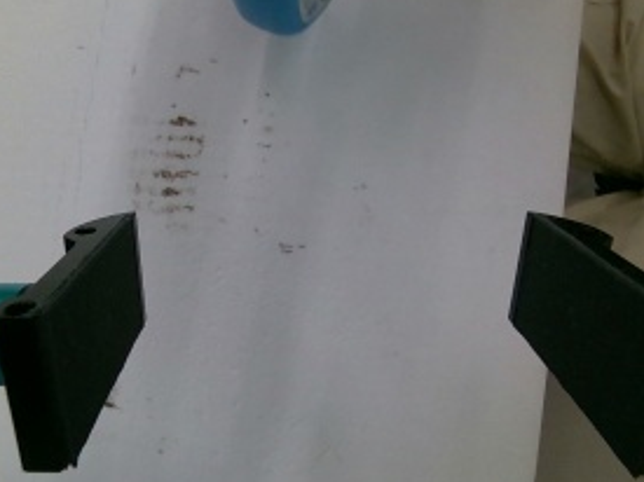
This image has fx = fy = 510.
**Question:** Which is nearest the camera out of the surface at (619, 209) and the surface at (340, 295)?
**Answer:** surface at (340, 295)

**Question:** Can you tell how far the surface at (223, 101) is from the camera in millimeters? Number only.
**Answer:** 314

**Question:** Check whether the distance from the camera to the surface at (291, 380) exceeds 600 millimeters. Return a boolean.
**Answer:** False

